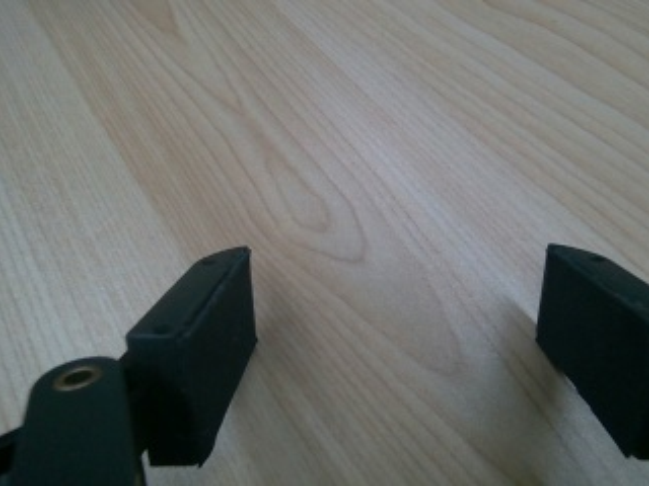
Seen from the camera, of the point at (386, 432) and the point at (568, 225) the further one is the point at (568, 225).
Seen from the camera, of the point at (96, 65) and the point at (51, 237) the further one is the point at (96, 65).
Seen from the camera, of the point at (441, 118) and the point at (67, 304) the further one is the point at (441, 118).
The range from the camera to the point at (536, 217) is 12 cm.
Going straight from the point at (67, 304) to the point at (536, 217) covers 13 cm.
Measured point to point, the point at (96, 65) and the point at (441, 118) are 13 cm apart.
